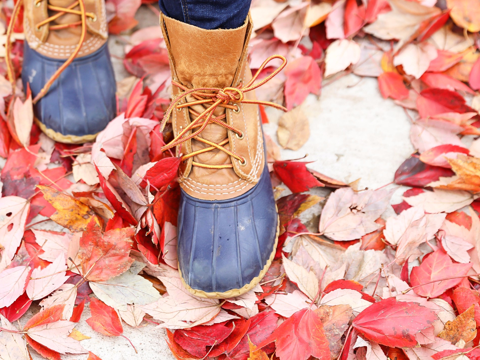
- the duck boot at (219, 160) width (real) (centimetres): 8.4
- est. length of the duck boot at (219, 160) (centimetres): 27.2
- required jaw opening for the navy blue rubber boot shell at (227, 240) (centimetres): 10.9
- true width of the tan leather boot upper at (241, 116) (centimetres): 8.6
